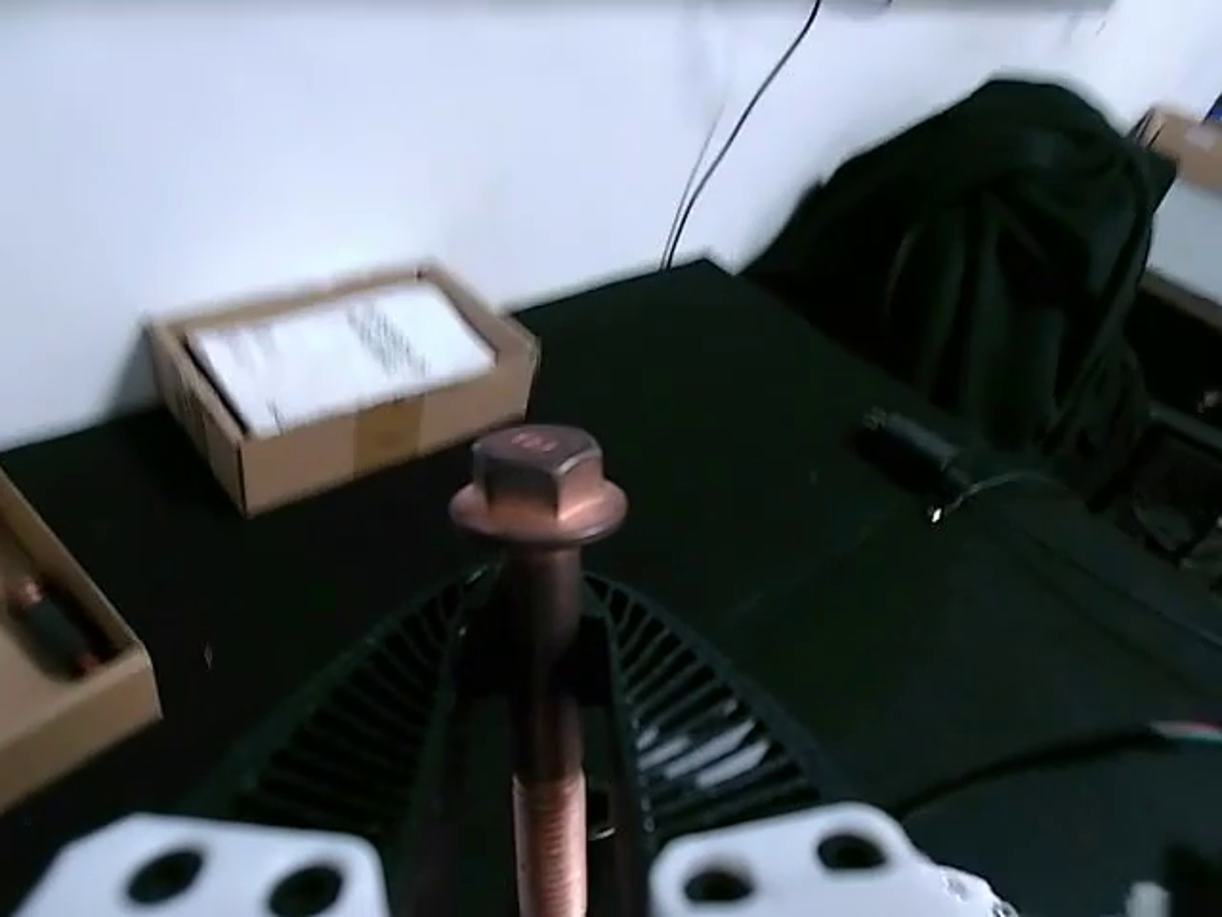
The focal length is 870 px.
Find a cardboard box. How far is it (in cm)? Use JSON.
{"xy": [264, 472], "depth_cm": 40.1}
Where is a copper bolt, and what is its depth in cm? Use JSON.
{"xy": [541, 497], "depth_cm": 10.8}
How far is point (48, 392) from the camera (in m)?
0.42
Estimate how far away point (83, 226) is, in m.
0.39
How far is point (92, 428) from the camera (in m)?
0.42
